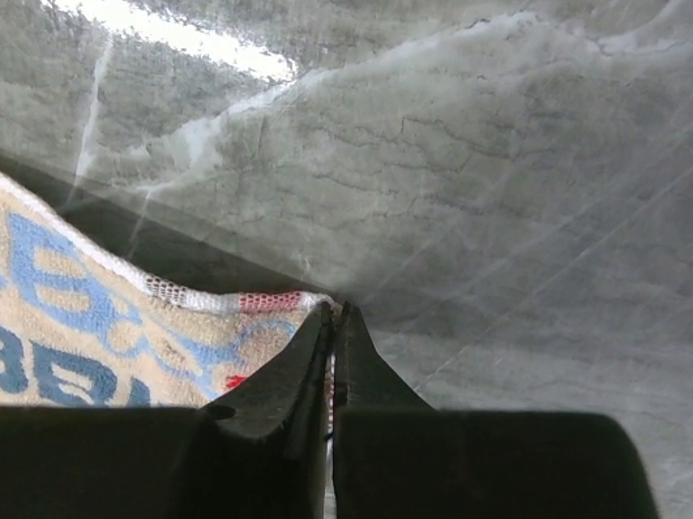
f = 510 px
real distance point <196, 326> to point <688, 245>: 5.2 inches
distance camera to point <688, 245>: 4.5 inches
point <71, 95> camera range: 5.0 inches
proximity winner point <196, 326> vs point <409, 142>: point <409, 142>
